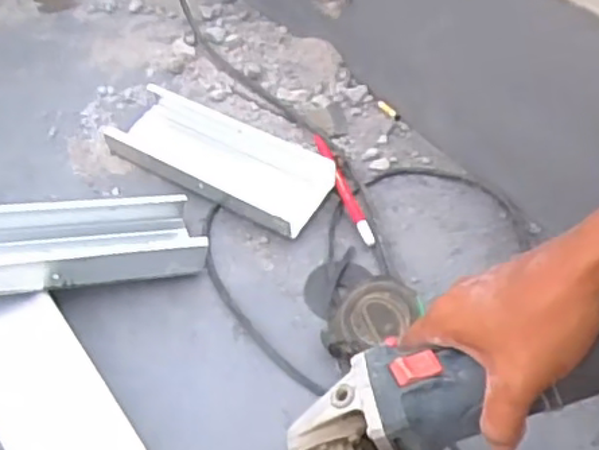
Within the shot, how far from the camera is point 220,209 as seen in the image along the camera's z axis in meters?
0.704

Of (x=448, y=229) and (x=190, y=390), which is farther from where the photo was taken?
(x=448, y=229)

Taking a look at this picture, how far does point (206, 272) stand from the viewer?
653 millimetres

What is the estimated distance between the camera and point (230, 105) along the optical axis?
82.5 centimetres

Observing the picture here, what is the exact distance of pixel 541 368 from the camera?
1.324 ft

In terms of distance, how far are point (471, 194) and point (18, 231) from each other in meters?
0.422

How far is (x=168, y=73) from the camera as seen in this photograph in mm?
857

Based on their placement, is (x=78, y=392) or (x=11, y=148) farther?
(x=11, y=148)

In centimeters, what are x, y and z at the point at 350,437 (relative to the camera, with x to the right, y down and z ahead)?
(3.0, 12.5, 44.6)

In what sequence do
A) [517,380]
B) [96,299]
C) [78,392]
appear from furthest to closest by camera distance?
1. [96,299]
2. [78,392]
3. [517,380]

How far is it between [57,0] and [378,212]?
1.708 feet

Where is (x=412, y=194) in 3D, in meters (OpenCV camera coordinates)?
(0.111, -0.030, 0.744)

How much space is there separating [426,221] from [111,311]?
0.305m

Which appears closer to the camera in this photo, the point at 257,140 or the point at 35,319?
the point at 35,319

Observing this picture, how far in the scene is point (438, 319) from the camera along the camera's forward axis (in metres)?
0.449

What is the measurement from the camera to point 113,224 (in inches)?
26.18

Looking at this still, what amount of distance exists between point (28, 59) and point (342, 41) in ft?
1.189

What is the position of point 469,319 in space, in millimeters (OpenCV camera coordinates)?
(95, 53, 426)

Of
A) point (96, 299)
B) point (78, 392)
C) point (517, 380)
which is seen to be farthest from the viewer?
point (96, 299)

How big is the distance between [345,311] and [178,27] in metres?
0.490

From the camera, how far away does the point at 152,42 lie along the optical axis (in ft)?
2.921

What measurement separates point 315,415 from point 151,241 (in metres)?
0.276

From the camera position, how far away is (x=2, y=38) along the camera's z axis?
0.888m
